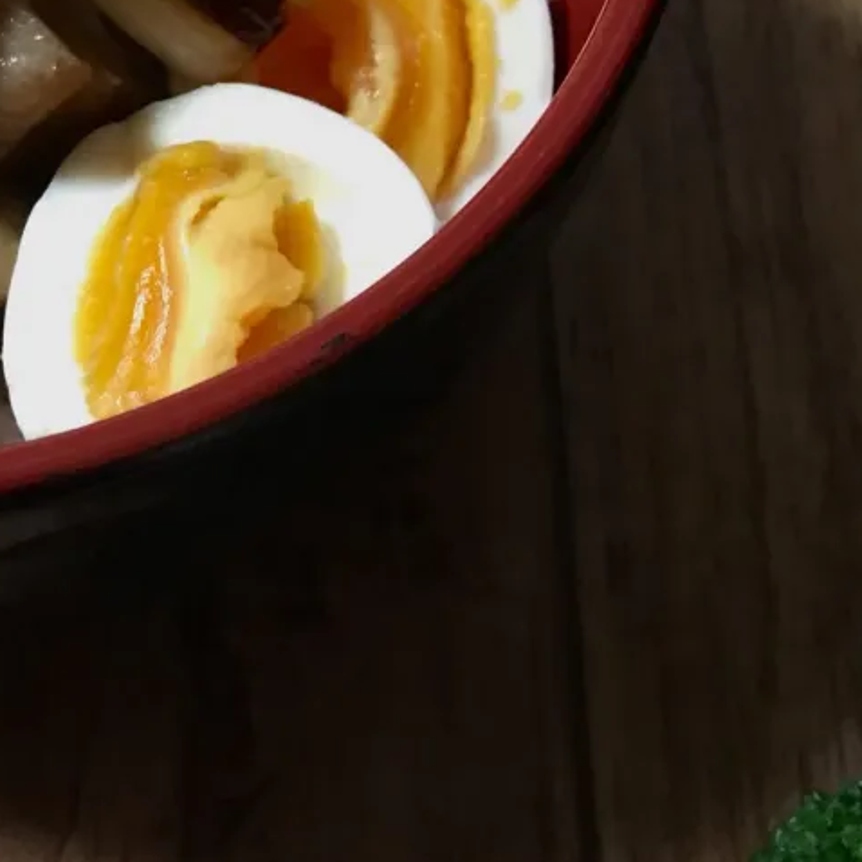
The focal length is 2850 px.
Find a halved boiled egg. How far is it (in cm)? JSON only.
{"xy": [195, 249], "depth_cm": 29.3}
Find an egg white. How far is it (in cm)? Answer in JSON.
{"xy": [109, 174], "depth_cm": 30.4}
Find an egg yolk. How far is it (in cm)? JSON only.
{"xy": [394, 47], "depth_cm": 31.8}
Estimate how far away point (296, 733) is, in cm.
30.6
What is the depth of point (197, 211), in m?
0.30
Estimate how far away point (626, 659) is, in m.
0.31
